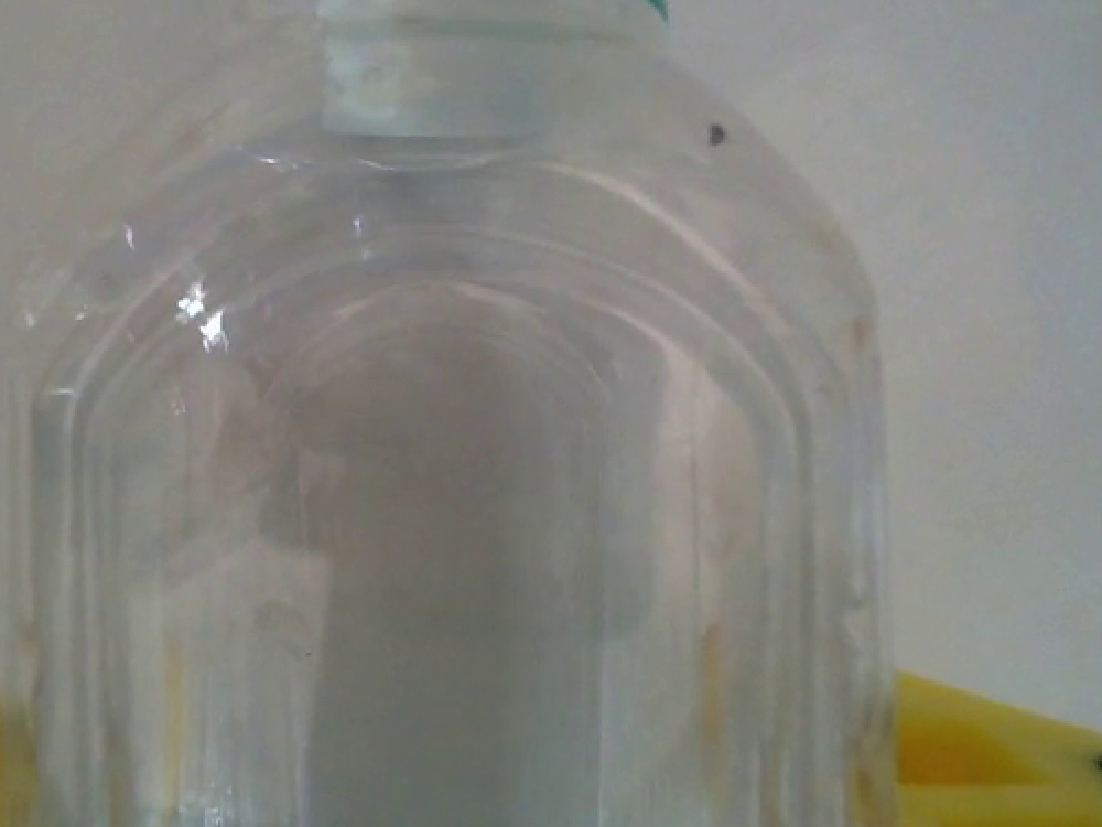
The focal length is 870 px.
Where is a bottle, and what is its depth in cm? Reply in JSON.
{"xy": [448, 530], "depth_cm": 9.8}
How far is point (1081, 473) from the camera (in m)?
0.10
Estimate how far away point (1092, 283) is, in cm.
10.4
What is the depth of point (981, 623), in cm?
10.1
